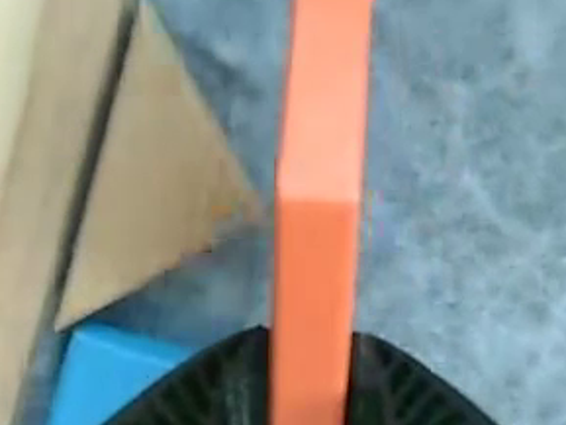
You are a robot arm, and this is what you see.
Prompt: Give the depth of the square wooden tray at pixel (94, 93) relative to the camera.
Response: 0.124 m or so.

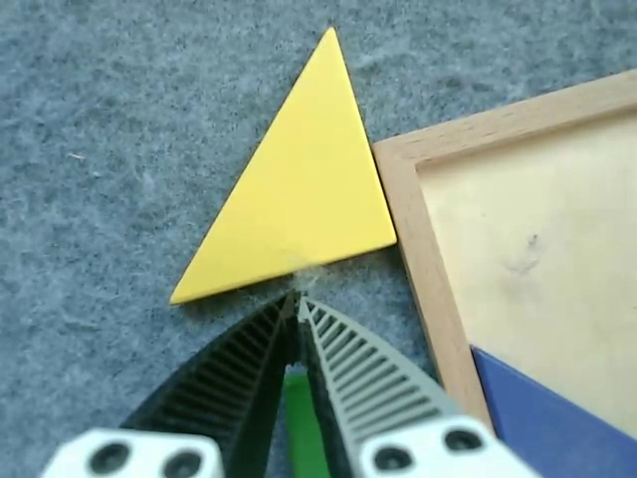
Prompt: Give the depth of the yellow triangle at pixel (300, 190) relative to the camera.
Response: 0.130 m or so.

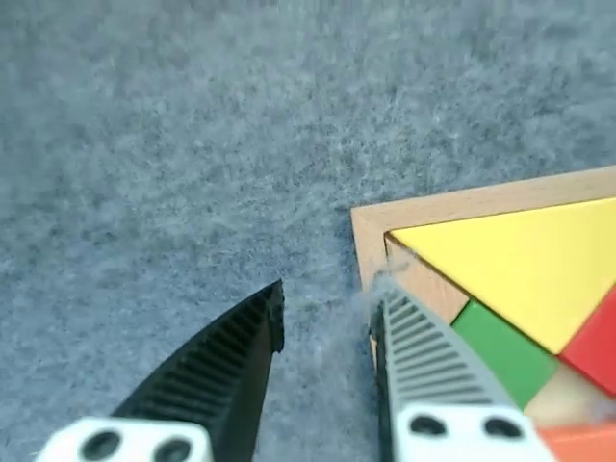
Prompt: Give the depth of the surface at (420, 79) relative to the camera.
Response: 0.152 m or so.

